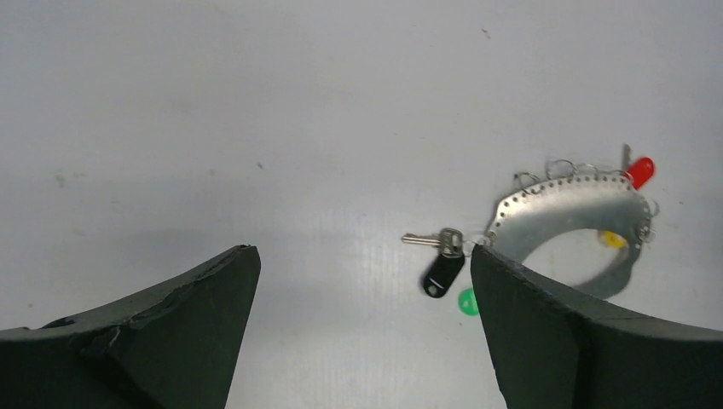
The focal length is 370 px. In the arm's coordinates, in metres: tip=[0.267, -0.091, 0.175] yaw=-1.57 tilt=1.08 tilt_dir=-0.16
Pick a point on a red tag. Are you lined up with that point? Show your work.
Red tag: pixel (641, 170)
Where the gripper would land, going straight down: (310, 264)
Gap right in the picture ≈ 0.318 m
Gap up in the picture ≈ 0.092 m
Picture right, in the arm's axes = (cos(yaw), sin(yaw)) = (cos(-1.57), sin(-1.57)) = (0.001, -1.000)
Picture up, in the arm's axes = (-sin(yaw), cos(yaw)) = (1.000, 0.001)
Move = gap right · picture right + gap up · picture up = 0.318 · (0.001, -1.000) + 0.092 · (1.000, 0.001) = (0.092, -0.318) m
Goal = tip + move = (0.267, -0.091) + (0.092, -0.318) = (0.359, -0.409) m
Distance to move = √(0.092² + (-0.318)²) = 0.331 m
Lined up (within 0.02 m)? 0.331 ≥ 0.02, so no
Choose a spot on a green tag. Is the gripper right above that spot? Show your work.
Green tag: pixel (468, 310)
Where the gripper would land, going straight down: (310, 264)
Gap right in the picture ≈ 0.133 m
Gap up in the picture ≈ -0.039 m
Picture right, in the arm's axes = (cos(yaw), sin(yaw)) = (cos(-1.57), sin(-1.57)) = (0.001, -1.000)
Picture up, in the arm's axes = (-sin(yaw), cos(yaw)) = (1.000, 0.001)
Move = gap right · picture right + gap up · picture up = 0.133 · (0.001, -1.000) + (-0.039) · (1.000, 0.001) = (-0.039, -0.133) m
Goal = tip + move = (0.267, -0.091) + (-0.039, -0.133) = (0.228, -0.224) m
Distance to move = √((-0.039)² + (-0.133)²) = 0.139 m
Lined up (within 0.02 m)? 0.139 ≥ 0.02, so no
